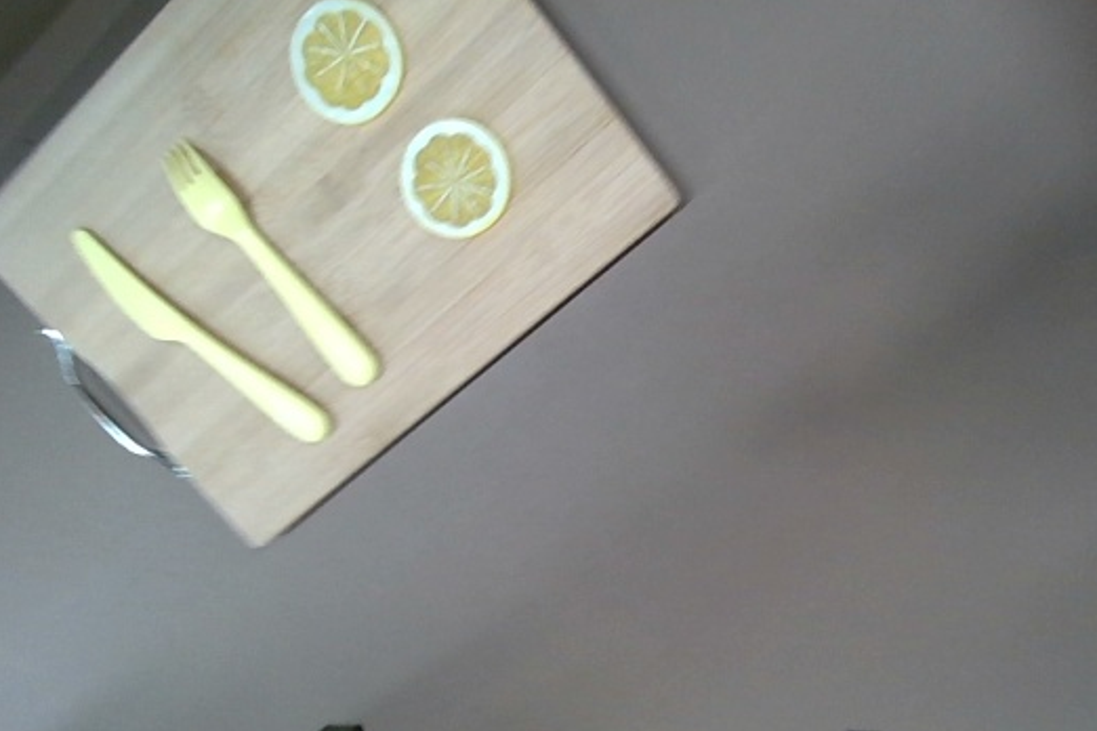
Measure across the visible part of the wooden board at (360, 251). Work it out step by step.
Real span ~ 24.1 cm
Edges: (162, 12), (468, 382)
Span in the image = sqrt((468 - 162)**2 + (382 - 12)**2) = 480 px
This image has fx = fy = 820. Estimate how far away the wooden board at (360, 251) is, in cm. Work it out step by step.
Depth = focal length * real span / span in the image = 820 * 24.1 / 480 = 41.2 cm
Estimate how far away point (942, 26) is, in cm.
39.9
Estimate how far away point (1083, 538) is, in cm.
46.7
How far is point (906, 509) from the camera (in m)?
0.471
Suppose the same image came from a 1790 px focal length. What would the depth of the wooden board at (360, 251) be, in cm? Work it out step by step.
Depth = focal length * real span / span in the image = 1790 * 24.1 / 480 = 89.9 cm
